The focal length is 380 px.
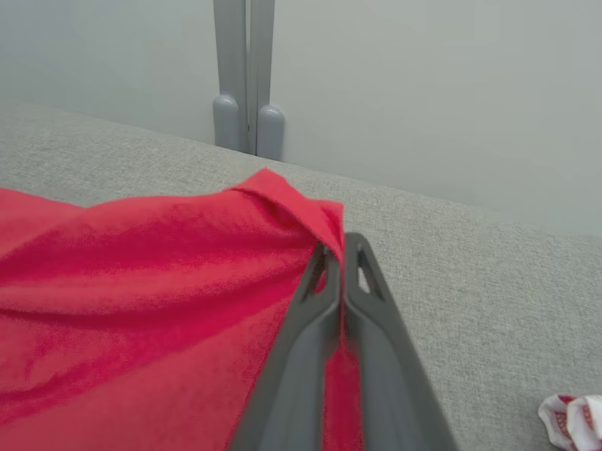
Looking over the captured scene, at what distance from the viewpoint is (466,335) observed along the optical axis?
20.2 cm

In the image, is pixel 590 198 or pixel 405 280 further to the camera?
pixel 590 198

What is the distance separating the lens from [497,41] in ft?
1.352

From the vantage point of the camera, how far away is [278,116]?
0.560 metres

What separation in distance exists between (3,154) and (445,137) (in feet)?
1.588

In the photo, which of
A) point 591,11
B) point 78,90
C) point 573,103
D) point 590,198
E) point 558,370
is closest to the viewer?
point 558,370

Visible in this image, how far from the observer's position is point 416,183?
1.922ft

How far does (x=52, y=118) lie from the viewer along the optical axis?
304mm

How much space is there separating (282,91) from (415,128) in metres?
0.195

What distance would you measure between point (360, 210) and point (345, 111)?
30.4cm

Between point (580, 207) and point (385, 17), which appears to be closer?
point (385, 17)

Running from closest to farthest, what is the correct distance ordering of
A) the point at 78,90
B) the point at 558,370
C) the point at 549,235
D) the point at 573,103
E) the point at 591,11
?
1. the point at 558,370
2. the point at 549,235
3. the point at 591,11
4. the point at 573,103
5. the point at 78,90

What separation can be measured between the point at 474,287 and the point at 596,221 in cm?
48.5

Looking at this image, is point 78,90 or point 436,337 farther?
point 78,90

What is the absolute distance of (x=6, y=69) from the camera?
2.032 ft

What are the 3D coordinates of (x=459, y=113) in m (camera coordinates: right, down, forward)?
(0.212, -0.150, 0.486)

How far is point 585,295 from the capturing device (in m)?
0.236

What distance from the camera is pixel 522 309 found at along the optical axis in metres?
0.219

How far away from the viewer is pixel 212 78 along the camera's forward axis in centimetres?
54.3

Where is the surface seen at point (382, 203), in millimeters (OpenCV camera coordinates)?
(60, -16, 274)

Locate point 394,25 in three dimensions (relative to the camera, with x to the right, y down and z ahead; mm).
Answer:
(110, -236, 430)

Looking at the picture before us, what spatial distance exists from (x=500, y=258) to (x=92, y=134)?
307 millimetres

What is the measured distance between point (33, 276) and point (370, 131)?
0.460 meters
